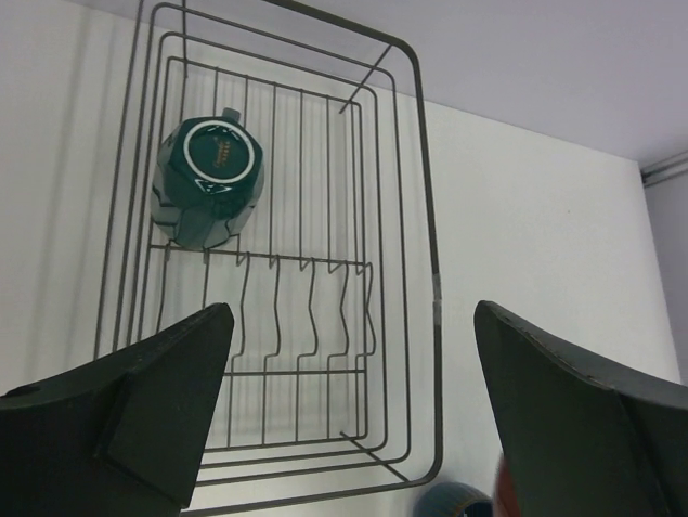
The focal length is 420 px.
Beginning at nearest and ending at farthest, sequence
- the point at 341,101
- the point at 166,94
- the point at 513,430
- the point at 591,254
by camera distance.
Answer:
the point at 513,430, the point at 166,94, the point at 341,101, the point at 591,254

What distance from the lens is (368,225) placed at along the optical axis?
48.6 centimetres

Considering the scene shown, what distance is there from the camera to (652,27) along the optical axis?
445mm

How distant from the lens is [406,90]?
0.54 metres

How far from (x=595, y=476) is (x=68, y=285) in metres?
0.39

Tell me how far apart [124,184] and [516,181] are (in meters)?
0.50

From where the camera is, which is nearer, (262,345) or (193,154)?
(193,154)

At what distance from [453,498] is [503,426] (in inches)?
13.39

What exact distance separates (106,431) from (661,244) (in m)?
0.90

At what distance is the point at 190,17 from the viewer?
42.3cm

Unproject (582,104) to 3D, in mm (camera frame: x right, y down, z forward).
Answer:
(330, -213, 576)

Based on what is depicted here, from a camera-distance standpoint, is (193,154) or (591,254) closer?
(193,154)

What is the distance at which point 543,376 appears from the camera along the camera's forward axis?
3.70 inches

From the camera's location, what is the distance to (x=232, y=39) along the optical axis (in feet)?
1.48

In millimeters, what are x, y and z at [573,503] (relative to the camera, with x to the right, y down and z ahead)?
(45, 48, 82)

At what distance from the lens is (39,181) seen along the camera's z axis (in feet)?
1.18

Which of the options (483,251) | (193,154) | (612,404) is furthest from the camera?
(483,251)

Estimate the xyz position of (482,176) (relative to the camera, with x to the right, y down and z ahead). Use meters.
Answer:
(0.190, -0.113, 0.577)

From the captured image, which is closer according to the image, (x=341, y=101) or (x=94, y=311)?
(x=94, y=311)

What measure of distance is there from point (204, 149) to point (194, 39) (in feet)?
0.62

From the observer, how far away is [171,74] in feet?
1.41

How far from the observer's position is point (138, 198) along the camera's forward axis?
389mm

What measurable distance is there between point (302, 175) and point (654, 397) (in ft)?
1.39
